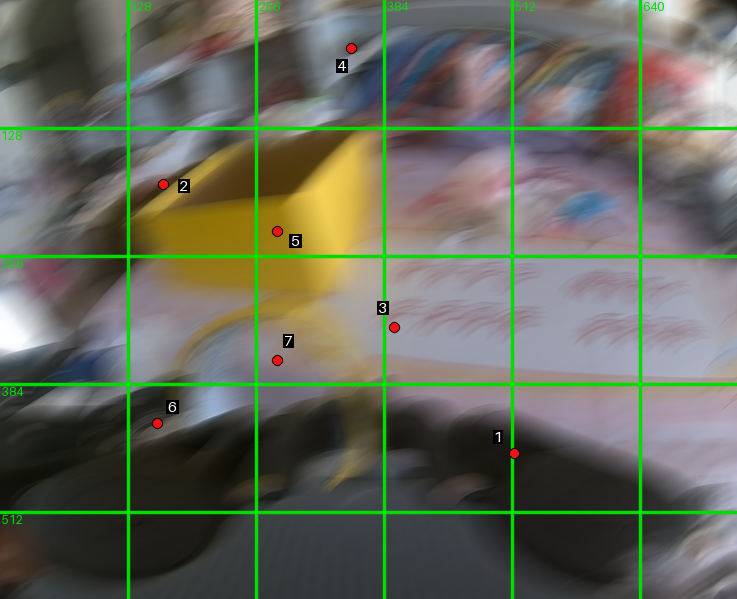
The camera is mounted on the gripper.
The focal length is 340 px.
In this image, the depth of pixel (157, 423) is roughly 0.14m.
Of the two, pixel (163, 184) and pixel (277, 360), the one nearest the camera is pixel (277, 360).
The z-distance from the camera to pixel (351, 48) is 0.73m.
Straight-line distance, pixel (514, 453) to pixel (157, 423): 0.15m.
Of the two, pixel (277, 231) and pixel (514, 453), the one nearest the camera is pixel (514, 453).
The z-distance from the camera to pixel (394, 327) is 0.31m.
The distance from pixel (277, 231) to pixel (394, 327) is 0.14m.
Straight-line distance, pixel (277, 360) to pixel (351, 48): 0.85m.
